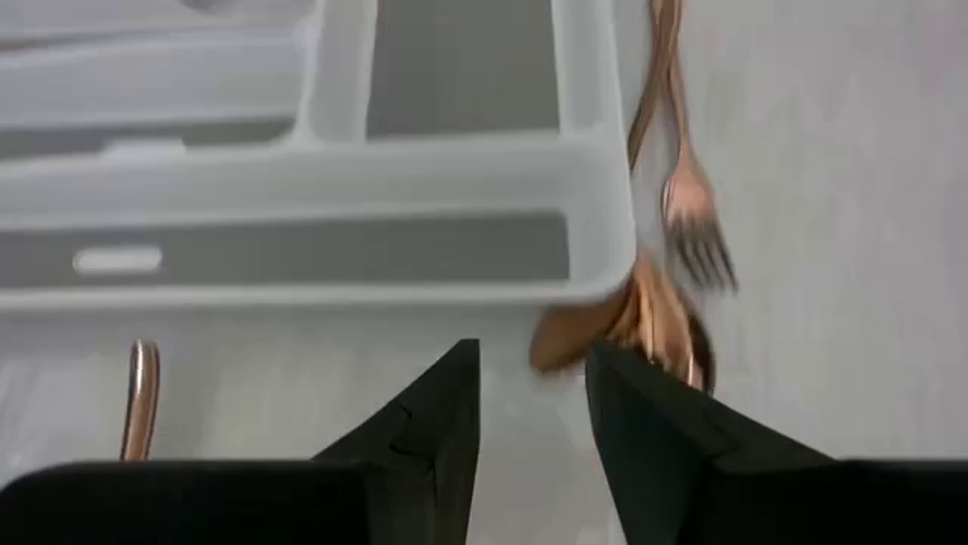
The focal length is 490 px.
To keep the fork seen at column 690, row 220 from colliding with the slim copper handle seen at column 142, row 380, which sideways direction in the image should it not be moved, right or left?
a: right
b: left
b
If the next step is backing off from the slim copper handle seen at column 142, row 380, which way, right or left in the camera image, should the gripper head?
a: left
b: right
b
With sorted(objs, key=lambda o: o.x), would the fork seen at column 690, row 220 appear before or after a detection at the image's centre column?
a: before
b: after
b
